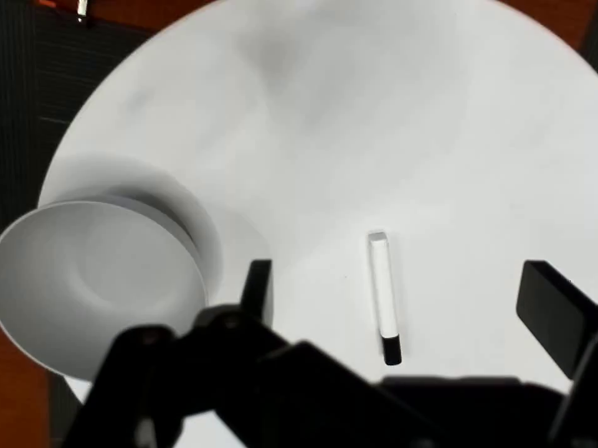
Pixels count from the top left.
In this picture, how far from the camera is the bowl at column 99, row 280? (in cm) It's about 43 centimeters away.
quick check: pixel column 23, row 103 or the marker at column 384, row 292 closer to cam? The nearer one is the marker at column 384, row 292.
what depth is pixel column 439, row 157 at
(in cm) It's about 40 centimeters away.
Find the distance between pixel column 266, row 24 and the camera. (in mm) Its depth is about 354 millimeters.
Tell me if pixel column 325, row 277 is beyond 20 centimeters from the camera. yes
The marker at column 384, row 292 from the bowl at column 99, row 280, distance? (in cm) Around 27 centimeters, point to point.
